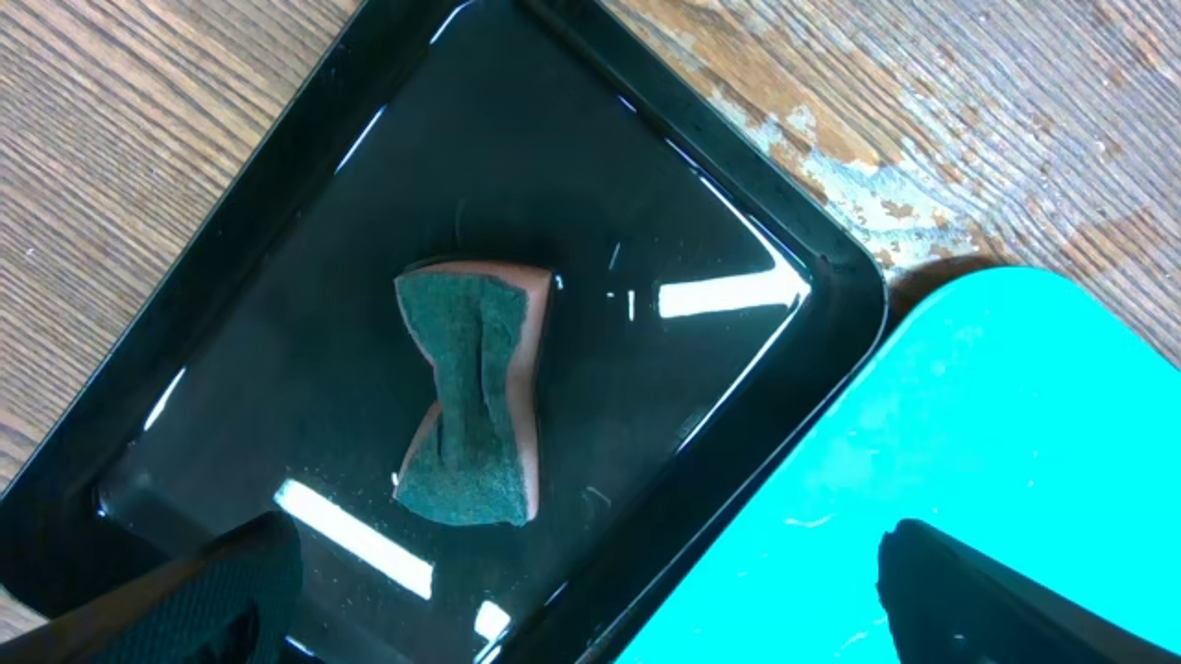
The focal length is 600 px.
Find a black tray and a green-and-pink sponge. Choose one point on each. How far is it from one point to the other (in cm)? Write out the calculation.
Black tray: pixel (277, 240), depth ≈ 21.8 cm
Green-and-pink sponge: pixel (477, 391), depth ≈ 20.9 cm
Offset in the image plane ≈ 9.3 cm
Depth offset = 21.8 - 20.9 = 0.9 cm
Straight-line distance = sqrt(offset in the image plane^2 + depth offset^2) = sqrt(9.3^2 + 0.9^2) = 9.3 cm
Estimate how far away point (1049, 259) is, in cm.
23.6
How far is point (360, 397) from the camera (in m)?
0.23
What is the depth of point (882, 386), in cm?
24.0
